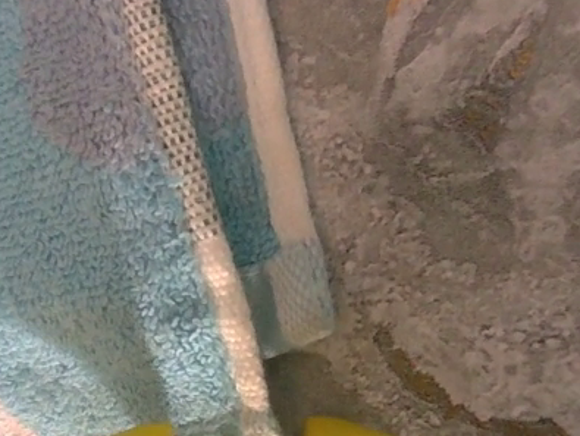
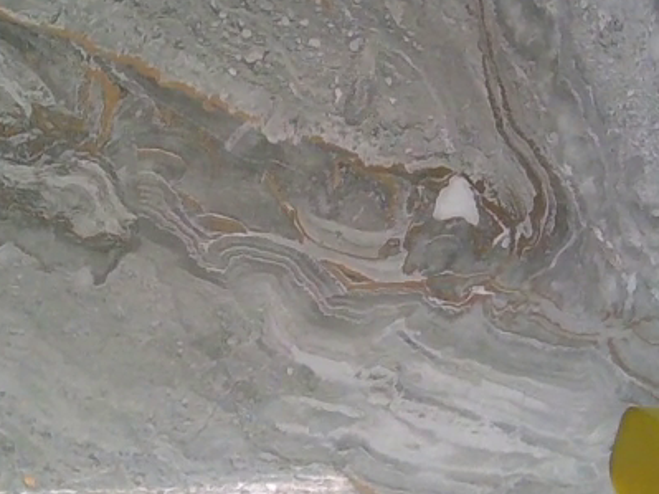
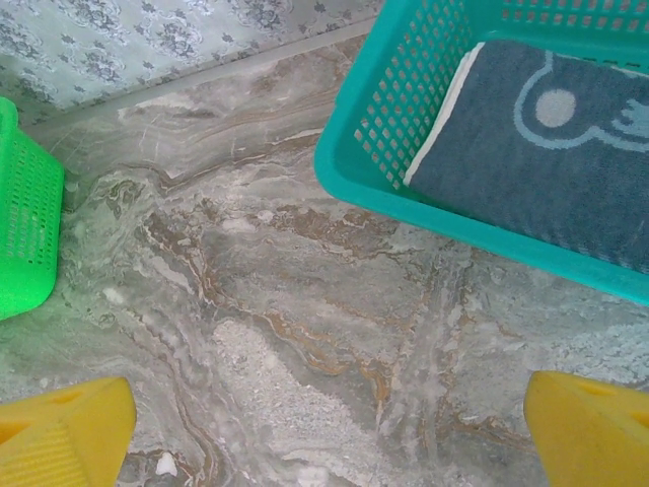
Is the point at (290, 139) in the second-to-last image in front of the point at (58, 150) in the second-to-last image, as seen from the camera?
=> Nope
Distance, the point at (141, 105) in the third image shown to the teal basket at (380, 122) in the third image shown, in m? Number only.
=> 0.361
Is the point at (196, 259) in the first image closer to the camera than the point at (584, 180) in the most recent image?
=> Yep
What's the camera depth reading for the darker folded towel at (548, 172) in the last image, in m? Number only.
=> 0.265
